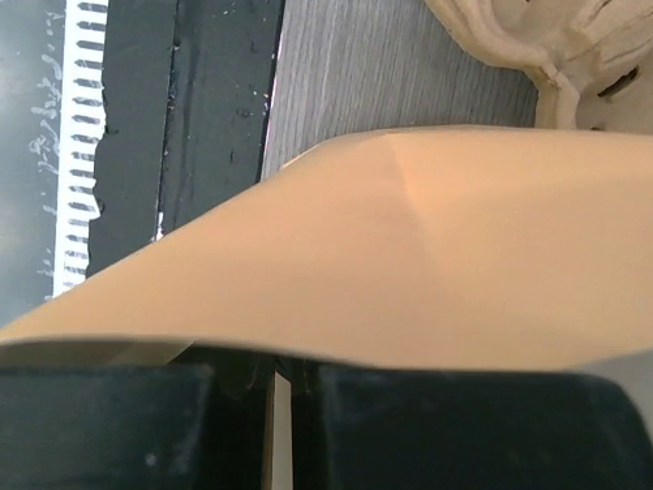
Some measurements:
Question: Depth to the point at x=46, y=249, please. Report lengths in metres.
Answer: 0.324 m.

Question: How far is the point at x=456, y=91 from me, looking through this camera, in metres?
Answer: 0.289 m.

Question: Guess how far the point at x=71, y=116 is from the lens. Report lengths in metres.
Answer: 0.301 m.

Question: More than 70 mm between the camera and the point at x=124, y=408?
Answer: No.

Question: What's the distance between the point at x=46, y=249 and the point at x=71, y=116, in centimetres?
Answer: 9.0 cm.

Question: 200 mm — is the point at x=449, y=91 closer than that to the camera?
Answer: No.

